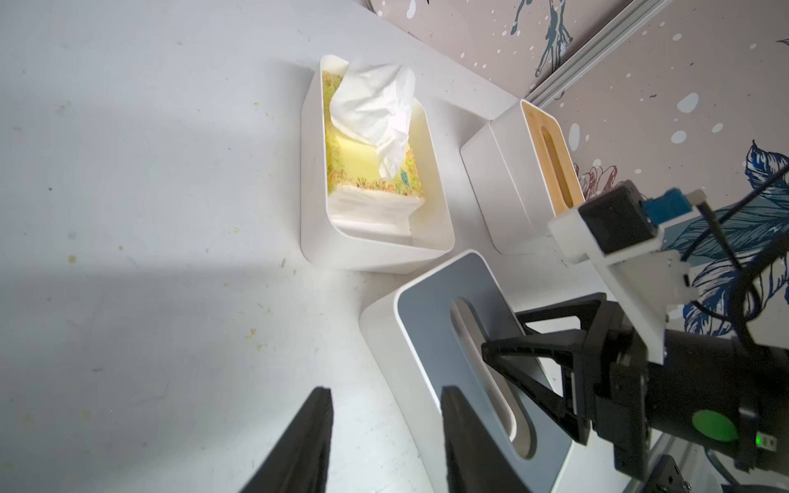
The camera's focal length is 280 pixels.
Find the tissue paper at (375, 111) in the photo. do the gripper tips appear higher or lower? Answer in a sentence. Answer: The gripper tips are lower in the photo.
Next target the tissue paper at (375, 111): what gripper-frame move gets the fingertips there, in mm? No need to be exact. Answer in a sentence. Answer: The displacement from the fingertips to the tissue paper in the end-effector frame is 13 millimetres to the left, 73 millimetres up and 208 millimetres forward.
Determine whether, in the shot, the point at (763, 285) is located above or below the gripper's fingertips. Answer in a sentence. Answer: In the shot, the point at (763, 285) is above the gripper's fingertips.
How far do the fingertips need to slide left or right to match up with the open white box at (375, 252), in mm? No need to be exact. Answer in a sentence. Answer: In the left-right direction, the open white box is displaced from the claw by 11 millimetres to the left.
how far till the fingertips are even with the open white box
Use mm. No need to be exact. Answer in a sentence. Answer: The remaining forward travel before the fingers are even with the open white box is 126 millimetres.
